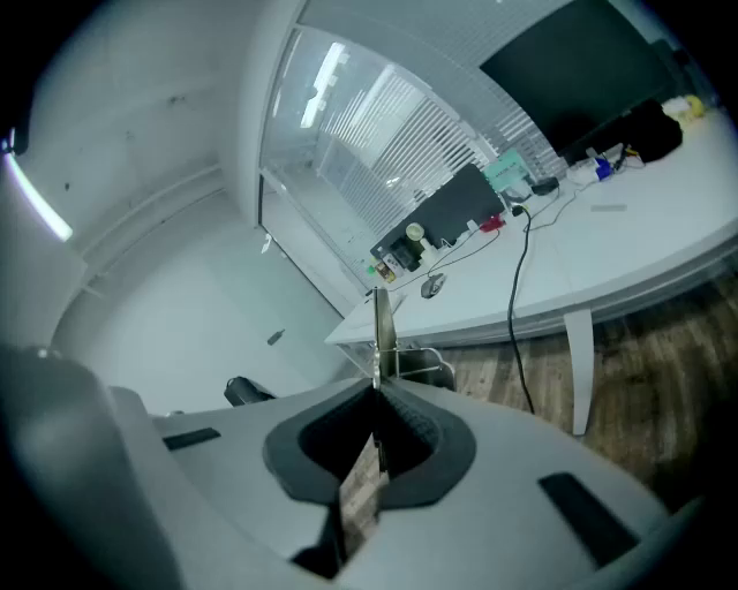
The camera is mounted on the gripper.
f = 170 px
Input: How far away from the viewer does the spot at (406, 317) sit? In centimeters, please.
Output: Approx. 53 cm.
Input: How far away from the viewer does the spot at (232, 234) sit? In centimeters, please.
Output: Approx. 189 cm.
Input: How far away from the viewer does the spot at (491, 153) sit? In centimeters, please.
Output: Approx. 48 cm.
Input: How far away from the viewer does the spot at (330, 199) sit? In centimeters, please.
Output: Approx. 119 cm.
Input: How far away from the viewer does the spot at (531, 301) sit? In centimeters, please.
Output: Approx. 21 cm.
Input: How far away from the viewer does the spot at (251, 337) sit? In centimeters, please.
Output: Approx. 167 cm.
